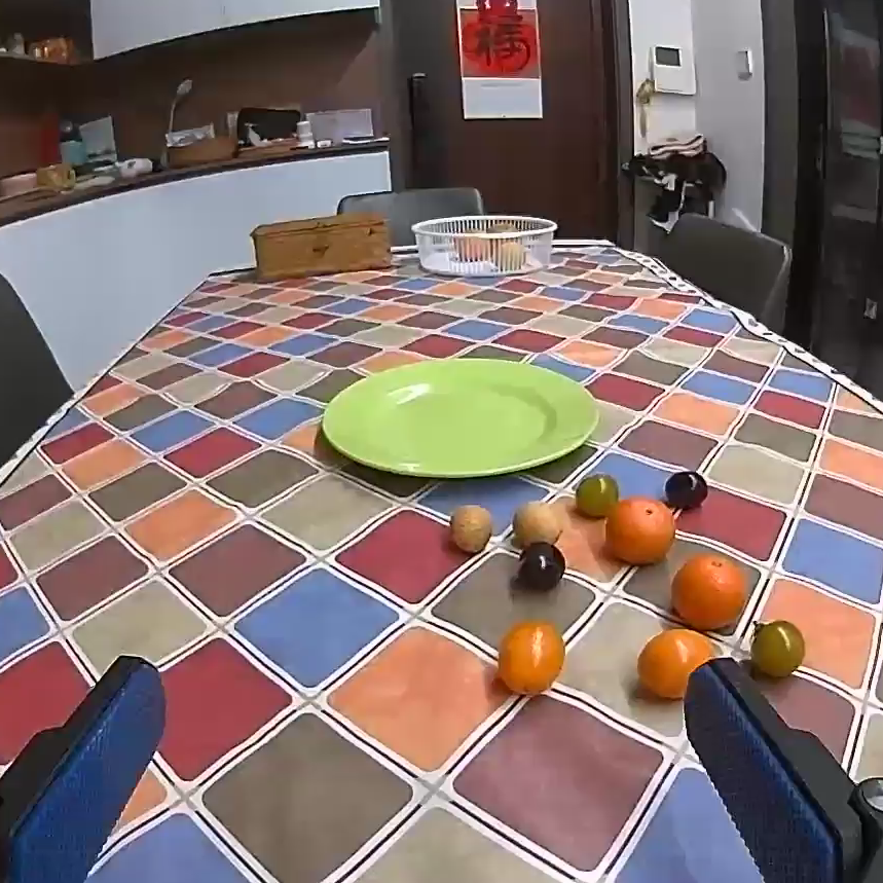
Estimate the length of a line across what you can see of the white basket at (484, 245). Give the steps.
Real size ≈ 23.7 cm
Edge pixels: (416, 248), (552, 243)
Size in pixels = √((552 - 416)² + (248 - 243)²) = 136 px
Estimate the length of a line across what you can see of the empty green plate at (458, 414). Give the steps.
Real size ≈ 22.2 cm
Edge pixels: (321, 418), (599, 418)
Size in pixels = 599 - 321 = 278 px
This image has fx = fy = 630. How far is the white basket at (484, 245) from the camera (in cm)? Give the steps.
Distance = focal length · real size / size in pixels = 630 · 23.7 / 136 = 109.8 cm
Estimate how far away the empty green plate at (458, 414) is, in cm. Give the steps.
Distance = focal length · real size / size in pixels = 630 · 22.2 / 278 = 50.3 cm
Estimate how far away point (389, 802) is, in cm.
23.2
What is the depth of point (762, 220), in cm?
181.6
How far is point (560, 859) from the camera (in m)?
0.20
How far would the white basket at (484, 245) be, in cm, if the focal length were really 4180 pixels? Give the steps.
Distance = focal length · real size / size in pixels = 4180 · 23.7 / 136 = 728.4 cm
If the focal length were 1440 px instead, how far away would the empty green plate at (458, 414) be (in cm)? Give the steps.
Distance = focal length · real size / size in pixels = 1440 · 22.2 / 278 = 115.0 cm
